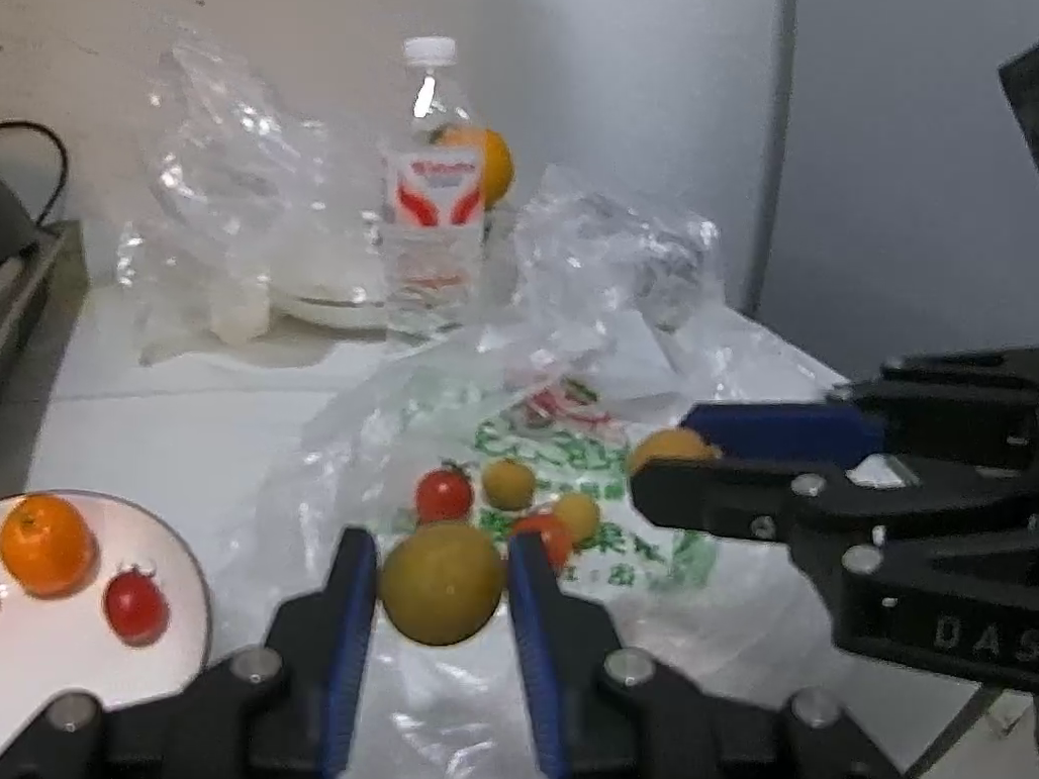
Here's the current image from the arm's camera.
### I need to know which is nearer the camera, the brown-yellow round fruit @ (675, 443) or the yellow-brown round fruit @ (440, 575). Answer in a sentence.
Out of the brown-yellow round fruit @ (675, 443) and the yellow-brown round fruit @ (440, 575), closest to the camera is the yellow-brown round fruit.

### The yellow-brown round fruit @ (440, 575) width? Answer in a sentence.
For the yellow-brown round fruit @ (440, 575), the width is 2.5 centimetres.

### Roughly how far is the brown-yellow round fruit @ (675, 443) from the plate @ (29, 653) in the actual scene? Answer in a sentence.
The straight-line distance between the brown-yellow round fruit @ (675, 443) and the plate @ (29, 653) is 25.1 centimetres.

